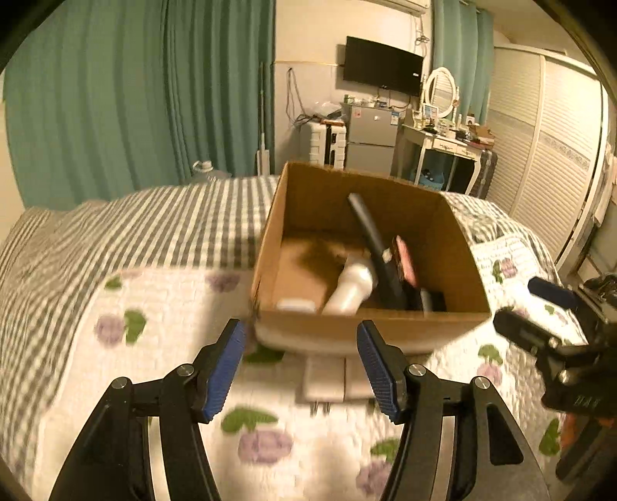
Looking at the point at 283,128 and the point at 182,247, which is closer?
the point at 182,247

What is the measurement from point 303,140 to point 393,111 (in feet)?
2.448

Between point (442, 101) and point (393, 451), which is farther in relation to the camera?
point (442, 101)

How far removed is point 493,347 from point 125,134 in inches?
69.65

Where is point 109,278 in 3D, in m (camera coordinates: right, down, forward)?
(-0.259, 0.019, 0.247)

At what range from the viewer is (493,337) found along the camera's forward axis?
0.240 metres

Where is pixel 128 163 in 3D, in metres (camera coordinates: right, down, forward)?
(-1.048, -0.614, 1.079)

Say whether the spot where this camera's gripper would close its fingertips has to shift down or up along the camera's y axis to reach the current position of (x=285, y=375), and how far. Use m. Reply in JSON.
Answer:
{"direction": "down", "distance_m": 0.080}

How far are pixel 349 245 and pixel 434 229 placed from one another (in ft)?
0.414

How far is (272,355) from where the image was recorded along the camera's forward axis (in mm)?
238

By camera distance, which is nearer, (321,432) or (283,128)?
(321,432)

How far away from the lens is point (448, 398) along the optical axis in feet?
0.203

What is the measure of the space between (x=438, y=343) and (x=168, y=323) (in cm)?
29.1

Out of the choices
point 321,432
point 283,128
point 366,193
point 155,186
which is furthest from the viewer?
point 283,128

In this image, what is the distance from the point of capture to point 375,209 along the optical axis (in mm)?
308

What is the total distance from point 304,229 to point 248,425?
0.865 feet

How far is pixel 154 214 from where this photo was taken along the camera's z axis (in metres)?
0.367

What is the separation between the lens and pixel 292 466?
0.513 feet

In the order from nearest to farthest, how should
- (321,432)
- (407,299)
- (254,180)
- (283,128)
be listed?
(321,432) → (407,299) → (254,180) → (283,128)

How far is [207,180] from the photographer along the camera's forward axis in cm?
137.9

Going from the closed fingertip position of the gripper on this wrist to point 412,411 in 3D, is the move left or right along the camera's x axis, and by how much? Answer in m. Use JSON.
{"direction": "right", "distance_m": 0.036}

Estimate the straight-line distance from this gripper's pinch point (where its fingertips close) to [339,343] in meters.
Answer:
0.082

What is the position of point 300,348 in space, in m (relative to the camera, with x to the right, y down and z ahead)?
(0.001, 0.079, 0.212)

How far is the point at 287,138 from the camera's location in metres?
1.881

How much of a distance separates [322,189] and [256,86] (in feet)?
6.400

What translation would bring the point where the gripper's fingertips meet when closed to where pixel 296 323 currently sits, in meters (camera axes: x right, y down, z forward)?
(-0.002, 0.008, 0.037)

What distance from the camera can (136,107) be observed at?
102.9 cm
